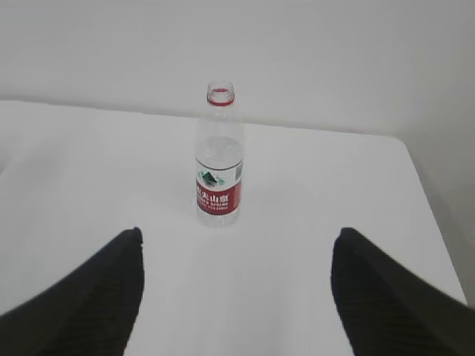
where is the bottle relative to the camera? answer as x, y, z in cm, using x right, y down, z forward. (-2.3, -3.2, 42.6)
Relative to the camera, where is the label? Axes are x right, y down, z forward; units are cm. (-2.6, 2.7, 45.8)
